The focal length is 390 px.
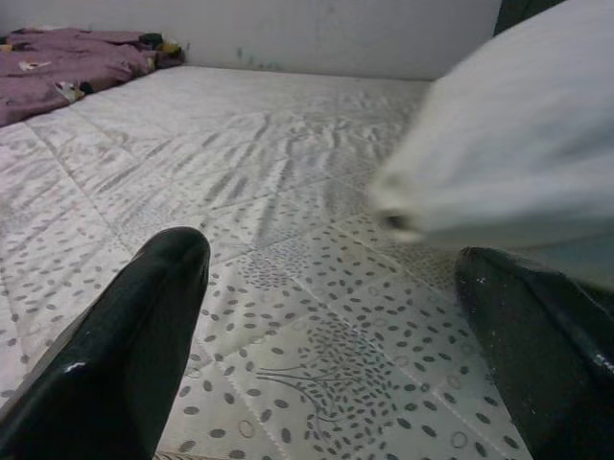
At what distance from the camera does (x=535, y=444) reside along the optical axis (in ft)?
0.232

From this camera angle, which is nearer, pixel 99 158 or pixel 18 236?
pixel 18 236

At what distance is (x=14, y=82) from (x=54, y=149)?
1.378 ft

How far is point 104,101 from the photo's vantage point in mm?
888

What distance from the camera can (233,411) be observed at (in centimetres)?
23.5

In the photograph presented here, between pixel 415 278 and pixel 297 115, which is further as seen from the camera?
pixel 297 115

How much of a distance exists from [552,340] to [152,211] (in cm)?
44.2

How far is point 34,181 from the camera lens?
50.2 centimetres

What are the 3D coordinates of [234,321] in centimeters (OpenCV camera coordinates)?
(-5.7, 7.0, 29.9)

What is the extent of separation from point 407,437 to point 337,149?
516 millimetres

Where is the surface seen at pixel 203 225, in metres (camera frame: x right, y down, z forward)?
(-0.114, -0.005, 0.424)

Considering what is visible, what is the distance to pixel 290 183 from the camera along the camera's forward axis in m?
0.537

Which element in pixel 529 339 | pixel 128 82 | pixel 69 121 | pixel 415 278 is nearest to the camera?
pixel 529 339

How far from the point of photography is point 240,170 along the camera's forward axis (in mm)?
569

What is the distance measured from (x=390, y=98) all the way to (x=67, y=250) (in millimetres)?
899

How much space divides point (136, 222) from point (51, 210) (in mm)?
105

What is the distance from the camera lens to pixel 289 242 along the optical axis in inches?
15.89

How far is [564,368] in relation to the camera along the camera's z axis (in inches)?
2.48

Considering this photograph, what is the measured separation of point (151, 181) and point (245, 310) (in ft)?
0.953

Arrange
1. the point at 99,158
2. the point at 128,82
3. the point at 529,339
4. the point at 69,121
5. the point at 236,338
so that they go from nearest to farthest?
the point at 529,339 < the point at 236,338 < the point at 99,158 < the point at 69,121 < the point at 128,82

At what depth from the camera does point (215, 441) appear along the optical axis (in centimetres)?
21.9

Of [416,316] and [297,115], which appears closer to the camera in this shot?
[416,316]

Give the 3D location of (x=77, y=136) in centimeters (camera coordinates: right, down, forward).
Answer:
(-39.7, -16.0, 66.6)
